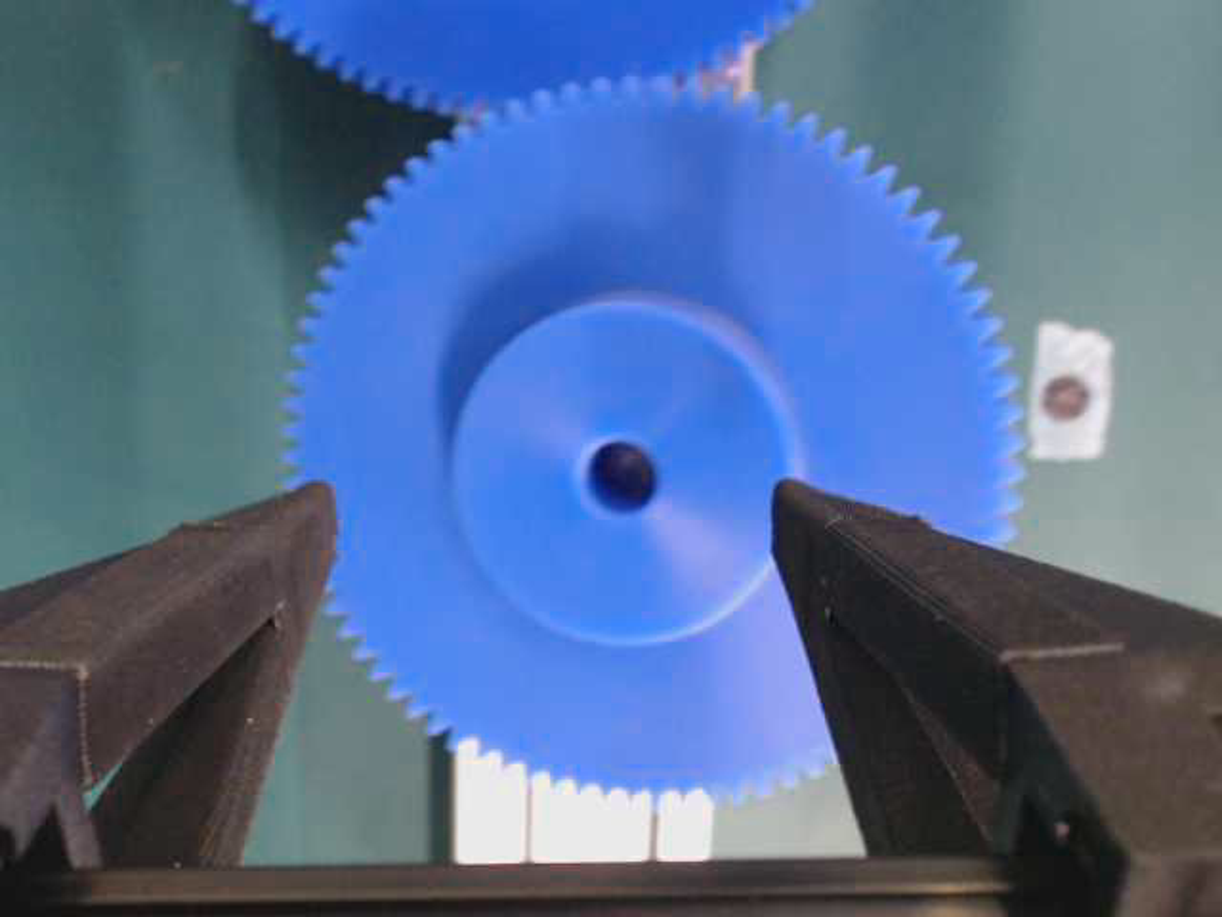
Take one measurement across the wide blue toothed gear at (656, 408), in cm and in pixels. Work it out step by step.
Physical size ≈ 13.0 cm
Endpoints: (419, 711), (859, 151)
Size in pixels = √((859 − 419)² + (711 − 151)²) = 712 px
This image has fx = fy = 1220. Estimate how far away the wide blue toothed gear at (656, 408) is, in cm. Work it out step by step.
Depth = focal length × physical size ÷ size in pixels = 1220 × 13.0 ÷ 712 = 22.3 cm
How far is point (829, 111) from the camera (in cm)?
28.5
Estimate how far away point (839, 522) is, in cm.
13.7
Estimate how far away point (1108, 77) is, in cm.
28.1
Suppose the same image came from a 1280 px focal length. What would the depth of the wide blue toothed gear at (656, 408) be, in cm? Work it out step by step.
Depth = focal length × physical size ÷ size in pixels = 1280 × 13.0 ÷ 712 = 23.4 cm
